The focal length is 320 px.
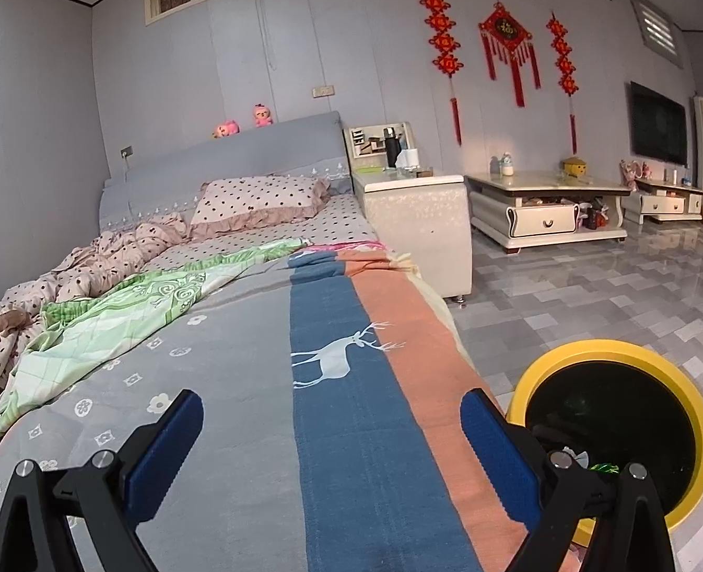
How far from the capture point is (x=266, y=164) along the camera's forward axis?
6.372 feet

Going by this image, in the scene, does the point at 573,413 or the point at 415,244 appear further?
the point at 415,244

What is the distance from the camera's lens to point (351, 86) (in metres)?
2.051

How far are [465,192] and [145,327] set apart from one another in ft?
4.210

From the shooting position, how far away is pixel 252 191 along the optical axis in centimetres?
171.8

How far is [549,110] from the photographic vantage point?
212.0cm

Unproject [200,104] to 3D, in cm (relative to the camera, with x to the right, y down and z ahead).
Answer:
(-114.6, -143.2, 200.7)

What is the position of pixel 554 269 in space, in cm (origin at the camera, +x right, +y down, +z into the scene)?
(125.1, -11.6, 169.2)

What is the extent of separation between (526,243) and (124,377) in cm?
217.9

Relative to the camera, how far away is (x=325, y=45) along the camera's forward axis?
189.7 cm

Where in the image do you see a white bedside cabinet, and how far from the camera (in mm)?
(411,221), 1326 mm

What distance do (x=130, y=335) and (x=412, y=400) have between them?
625mm

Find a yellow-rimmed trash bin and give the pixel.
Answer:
[618, 353]

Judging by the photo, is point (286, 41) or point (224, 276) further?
point (286, 41)

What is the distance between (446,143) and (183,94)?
210.5 centimetres

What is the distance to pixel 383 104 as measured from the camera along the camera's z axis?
2123 mm

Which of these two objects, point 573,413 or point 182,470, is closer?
point 182,470

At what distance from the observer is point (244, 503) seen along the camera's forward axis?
0.805 ft

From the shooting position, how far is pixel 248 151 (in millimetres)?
1962
